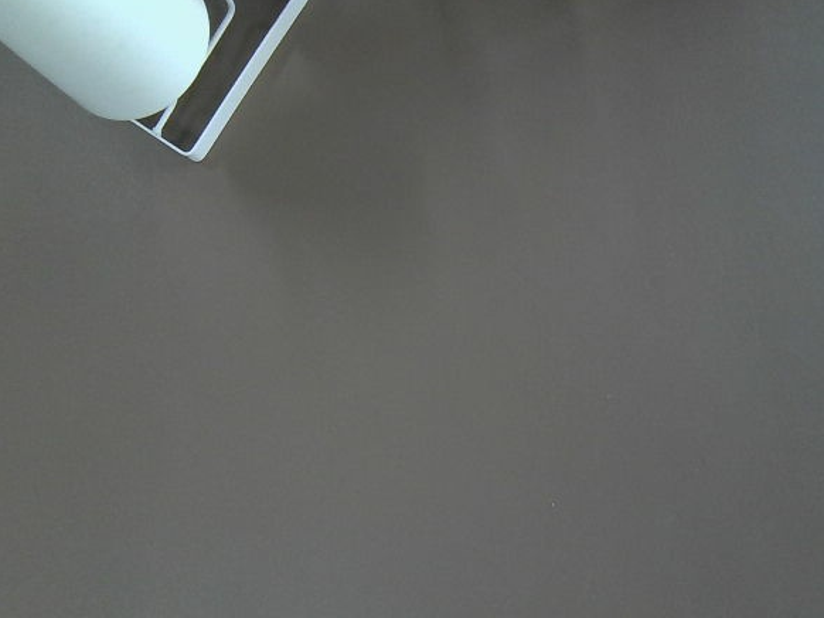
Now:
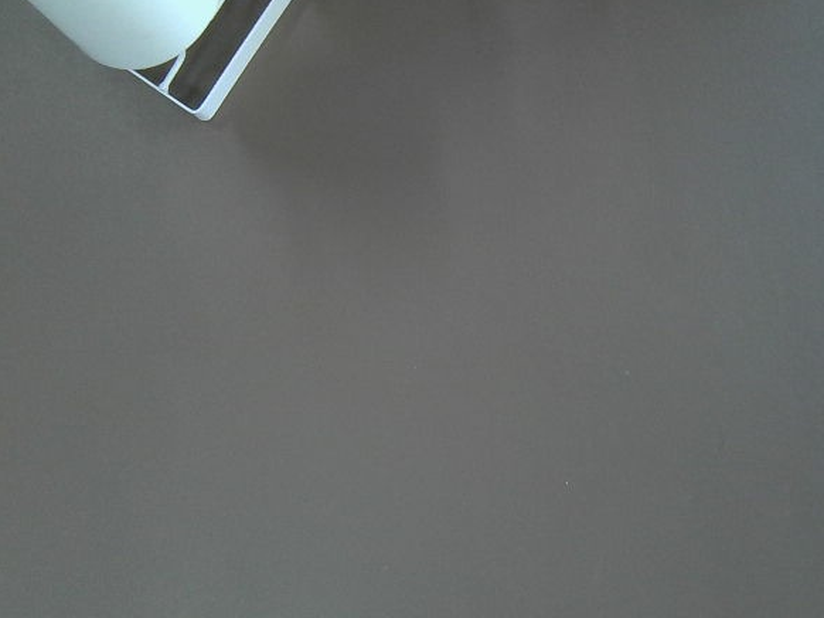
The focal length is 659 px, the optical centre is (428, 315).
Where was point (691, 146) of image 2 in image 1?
[663, 178]
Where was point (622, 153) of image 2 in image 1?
[596, 186]
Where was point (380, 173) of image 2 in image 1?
[365, 209]
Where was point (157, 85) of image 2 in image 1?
[150, 129]
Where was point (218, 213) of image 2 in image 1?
[211, 250]
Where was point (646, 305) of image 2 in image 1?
[623, 331]
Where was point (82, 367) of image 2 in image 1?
[82, 401]
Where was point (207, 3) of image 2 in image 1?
[196, 52]
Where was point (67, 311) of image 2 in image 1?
[66, 347]
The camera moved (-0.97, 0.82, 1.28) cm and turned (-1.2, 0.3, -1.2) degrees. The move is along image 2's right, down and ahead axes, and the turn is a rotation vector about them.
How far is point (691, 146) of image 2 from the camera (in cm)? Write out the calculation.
In image 1: (663, 178)
Lens distortion: small
Without the rotation = (663, 178) rotated by (1.2, -0.3, 1.2) degrees = (663, 169)
Parallax in x = 663 − 691 = -28 px
Pixels from centre = 663 − 428 = 235 px
Depth = (focal length × move right − pixels from centre × move ahead) ÷ parallax = (659 × (-0.97) − 235 × 1.28) ÷ (-28) = (-639.23 − 300.8) ÷ (-28) = -940.03 ÷ (-28) = 33.6 cm
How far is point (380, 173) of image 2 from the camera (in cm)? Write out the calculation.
In image 1: (365, 209)
Lens distortion: small
Without the rotation = (365, 209) rotated by (1.2, -0.3, 1.2) degrees = (364, 193)
Parallax in y = 193 − 173 = 20 px
Pixels from centre = 193 − 315 = -122 px
Depth = (focal length × move down − pixels from centre × move ahead) ÷ parallax = (659 × 0.82 − (-122) × 1.28) ÷ 20 = (540.38 − (-156.16)) ÷ 20 = 696.54 ÷ 20 = 34.8 cm
